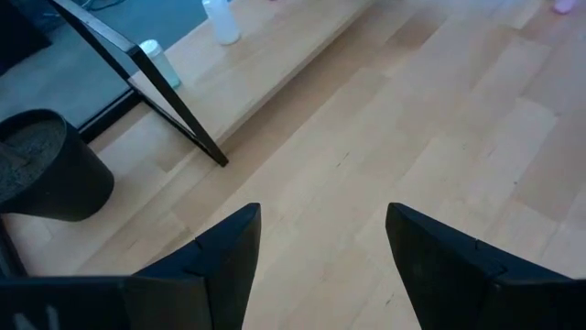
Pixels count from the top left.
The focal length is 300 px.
Gust hitting the black pot located at [66, 193] on its centre-facing side: would it move left or right in the photo?
left
To drag the small bottle located at [151, 47] toward the centre of the photo, which way should it be pulled, right or left?
right
